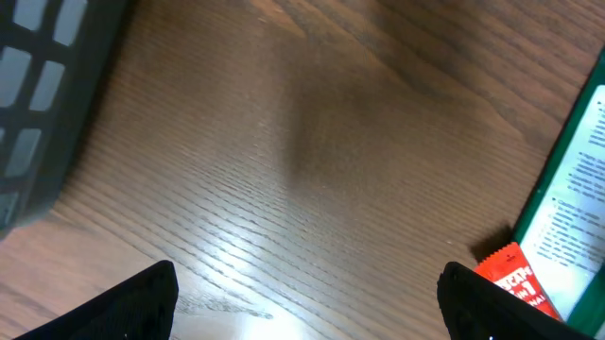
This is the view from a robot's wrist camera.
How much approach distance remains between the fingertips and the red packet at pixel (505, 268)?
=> 2.9in
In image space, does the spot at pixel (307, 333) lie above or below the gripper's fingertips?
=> below
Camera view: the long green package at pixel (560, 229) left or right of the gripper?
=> right
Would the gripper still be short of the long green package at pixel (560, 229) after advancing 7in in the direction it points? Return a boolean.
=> false
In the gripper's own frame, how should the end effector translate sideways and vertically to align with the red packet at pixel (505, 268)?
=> 5.0in right, 2.6in down
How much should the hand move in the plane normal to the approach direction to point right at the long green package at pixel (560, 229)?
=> 6.4in right, 1.9in down
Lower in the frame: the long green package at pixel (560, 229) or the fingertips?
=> the fingertips
